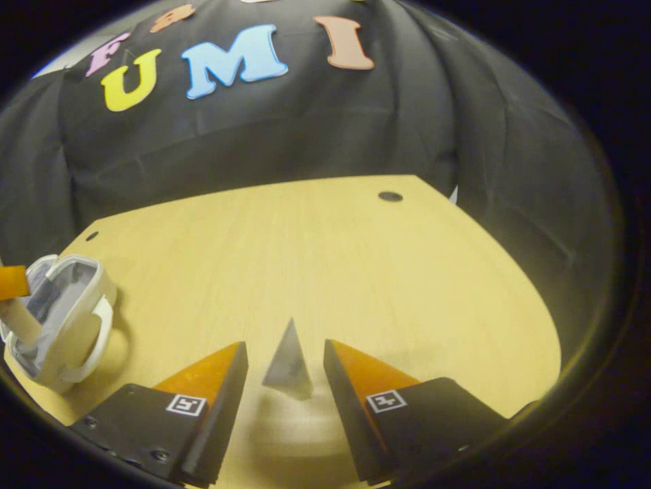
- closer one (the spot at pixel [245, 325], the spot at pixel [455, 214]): the spot at pixel [245, 325]
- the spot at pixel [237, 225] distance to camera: 42.9 centimeters
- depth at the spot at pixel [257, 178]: 69.9 centimeters
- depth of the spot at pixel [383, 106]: 58.1 centimeters
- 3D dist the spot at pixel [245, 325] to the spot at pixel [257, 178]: 61.0 centimeters
